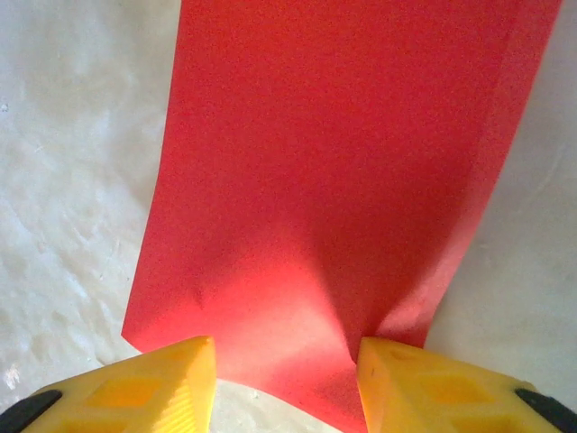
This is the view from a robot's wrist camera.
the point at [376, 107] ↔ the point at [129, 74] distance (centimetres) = 8.8
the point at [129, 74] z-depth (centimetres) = 12.1
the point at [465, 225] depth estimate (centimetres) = 7.8
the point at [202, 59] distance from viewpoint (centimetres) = 10.6
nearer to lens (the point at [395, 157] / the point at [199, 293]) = point at [395, 157]
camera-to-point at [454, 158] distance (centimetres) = 7.7
